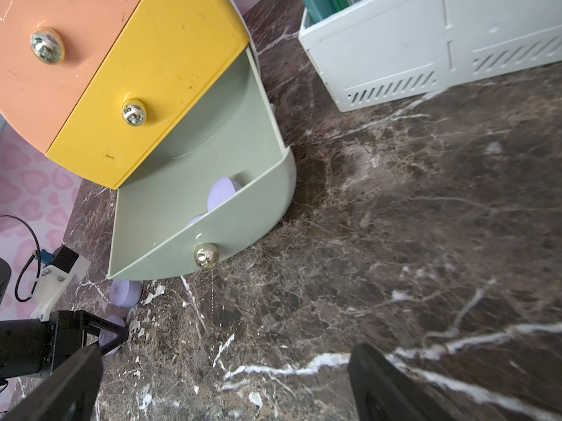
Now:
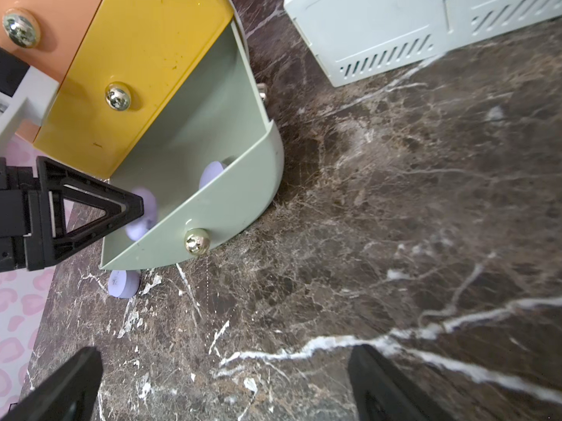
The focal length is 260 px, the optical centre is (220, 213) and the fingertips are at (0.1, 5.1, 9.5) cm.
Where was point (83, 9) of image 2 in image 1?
[108, 31]
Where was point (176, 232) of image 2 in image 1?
[186, 245]
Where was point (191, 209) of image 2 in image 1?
[204, 225]
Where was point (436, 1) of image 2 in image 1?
[441, 43]
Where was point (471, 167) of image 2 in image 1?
[472, 197]
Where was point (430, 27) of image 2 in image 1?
[434, 64]
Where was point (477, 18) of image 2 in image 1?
[477, 60]
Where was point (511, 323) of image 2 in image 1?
[510, 347]
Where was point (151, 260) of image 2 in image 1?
[160, 272]
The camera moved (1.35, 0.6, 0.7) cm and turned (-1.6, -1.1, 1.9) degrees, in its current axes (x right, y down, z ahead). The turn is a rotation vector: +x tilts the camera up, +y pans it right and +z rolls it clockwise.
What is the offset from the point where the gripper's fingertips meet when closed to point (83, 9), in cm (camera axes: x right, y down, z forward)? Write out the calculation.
Match in image 1: (108, 31)
Lens distortion: small
With the camera's turn undone = (108, 31) rotated by (1.6, 1.1, -1.9) degrees = (106, 25)
Parallax in x = 106 - 83 = 23 px
Pixels from centre = 106 - 220 = -114 px
Depth = (focal length × move right - pixels from centre × move ahead) / parallax = (260 × 1.35 - (-114) × 0.7) / 23 = (351 - (-79.8)) / 23 = 430.8 / 23 = 18.7 cm
Right of the camera ≈ -9.9 cm
Down from the camera ≈ -13.8 cm
From the fingertips = (right, down, depth) - fingertips = (-9.9, -13.8, 18.7) - (0.1, 5.1, 9.5) = (-10.0, -18.9, 9.2) cm
Between the fingers? no
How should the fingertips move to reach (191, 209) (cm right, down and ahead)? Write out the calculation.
Match in image 1: (204, 225)
Lens distortion: small
With the camera's turn undone = (204, 225) rotated by (1.6, 1.1, -1.9) degrees = (209, 218)
Parallax in x = 209 - 191 = 18 px
Pixels from centre = 209 - 220 = -11 px
Depth = (focal length × move right - pixels from centre × move ahead) / parallax = (260 × 1.35 - (-11) × 0.7) / 18 = (351 - (-7.7)) / 18 = 358.7 / 18 = 19.9 cm
Right of the camera = (x - centre x) × depth / focal length = (191 - 220) × 19.9 / 260 = -2.2 cm
Down from the camera = (y - centre y) × depth / focal length = (209 - 213) × 19.9 / 260 = -0.3 cm
From the fingertips = (right, down, depth) - fingertips = (-2.2, -0.3, 19.9) - (0.1, 5.1, 9.5) = (-2.3, -5.4, 10.4) cm
Between the fingers? no
